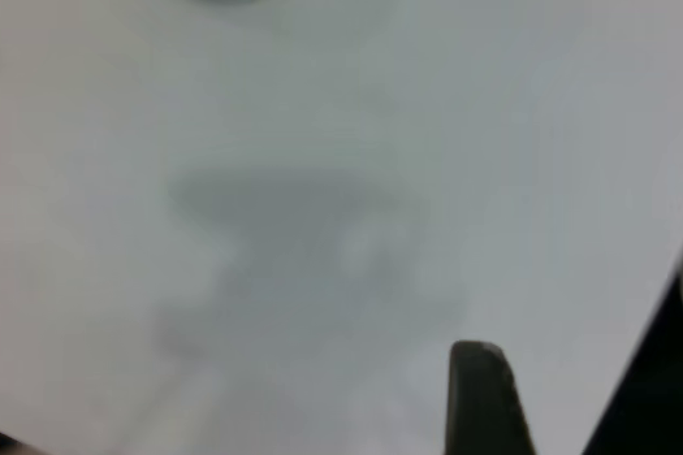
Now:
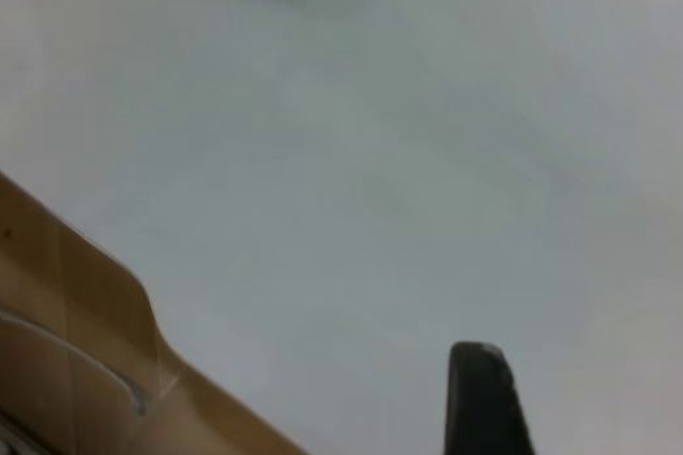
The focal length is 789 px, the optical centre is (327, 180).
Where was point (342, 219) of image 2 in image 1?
[23, 108]
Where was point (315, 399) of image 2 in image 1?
[16, 367]
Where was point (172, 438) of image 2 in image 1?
out of view
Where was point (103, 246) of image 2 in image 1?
out of view
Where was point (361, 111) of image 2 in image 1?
out of view
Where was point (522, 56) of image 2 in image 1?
out of view
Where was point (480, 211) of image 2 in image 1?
[231, 72]
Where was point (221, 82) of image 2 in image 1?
out of view
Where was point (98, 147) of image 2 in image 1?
out of view
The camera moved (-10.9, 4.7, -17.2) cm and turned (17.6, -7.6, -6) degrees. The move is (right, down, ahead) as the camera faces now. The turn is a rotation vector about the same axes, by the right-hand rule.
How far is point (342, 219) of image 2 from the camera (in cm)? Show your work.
Same point in image 1: (23, 108)
Lens distortion: small
Corrected for the turn = (23, 108) rotated by (-17.6, 7.6, 6) degrees = (132, 326)
Parallax in x = 132 - 342 = -210 px
Pixels from centre = 132 - 327 = -195 px
Depth = (focal length × move right - pixels from centre × move ahead) / parallax = (789 × (-10.9) - (-195) × (-17.2)) / (-210) = (-8600.1 - 3354) / (-210) = -11954.1 / (-210) = 56.9 cm
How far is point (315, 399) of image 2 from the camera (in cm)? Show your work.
Same point in image 1: (16, 367)
Lens distortion: small
Corrected for the turn = (16, 367) rotated by (-17.6, 7.6, 6) degrees = (70, 603)
Parallax in x = 70 - 315 = -245 px
Pixels from centre = 70 - 327 = -257 px
Depth = (focal length × move right - pixels from centre × move ahead) / parallax = (789 × (-10.9) - (-257) × (-17.2)) / (-245) = (-8600.1 - 4420.4) / (-245) = -13020.5 / (-245) = 53.1 cm
